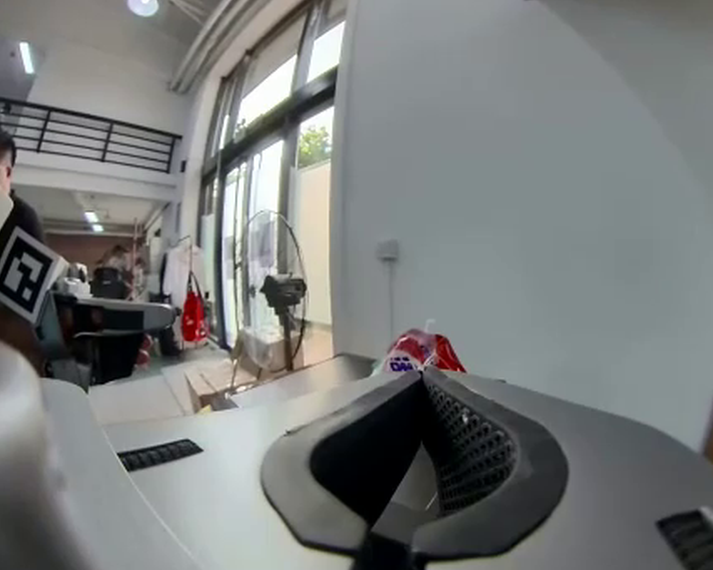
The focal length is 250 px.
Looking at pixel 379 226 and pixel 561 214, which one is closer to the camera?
pixel 561 214

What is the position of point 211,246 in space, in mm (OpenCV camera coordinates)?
(-2202, -519, 3694)

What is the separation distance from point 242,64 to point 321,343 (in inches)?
176.65

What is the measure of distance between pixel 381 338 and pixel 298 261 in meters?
1.043

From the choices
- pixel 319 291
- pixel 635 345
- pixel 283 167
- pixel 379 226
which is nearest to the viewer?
pixel 635 345

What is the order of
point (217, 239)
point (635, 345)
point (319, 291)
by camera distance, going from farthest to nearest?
point (217, 239)
point (319, 291)
point (635, 345)

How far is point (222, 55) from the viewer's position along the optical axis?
3.176 metres

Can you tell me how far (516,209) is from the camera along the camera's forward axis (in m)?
0.739

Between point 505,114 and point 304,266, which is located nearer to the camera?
point 505,114

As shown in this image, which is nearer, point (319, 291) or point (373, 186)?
point (373, 186)

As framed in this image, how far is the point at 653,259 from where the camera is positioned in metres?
0.441

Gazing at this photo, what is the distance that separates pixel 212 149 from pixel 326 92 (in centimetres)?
292.6

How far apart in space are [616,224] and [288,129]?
2.611 metres

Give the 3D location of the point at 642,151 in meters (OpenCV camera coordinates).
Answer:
(0.907, -0.420, 0.408)

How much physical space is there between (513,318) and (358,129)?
1.198m

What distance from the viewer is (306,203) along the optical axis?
2086 mm

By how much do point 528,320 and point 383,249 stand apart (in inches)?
27.09

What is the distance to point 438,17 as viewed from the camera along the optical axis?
82.0 cm

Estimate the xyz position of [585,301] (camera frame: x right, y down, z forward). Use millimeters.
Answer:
(734, 80, 612)

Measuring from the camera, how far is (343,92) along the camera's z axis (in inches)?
50.42

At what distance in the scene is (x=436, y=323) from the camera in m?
1.001

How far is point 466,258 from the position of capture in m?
0.888

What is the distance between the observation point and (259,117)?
259.7 cm
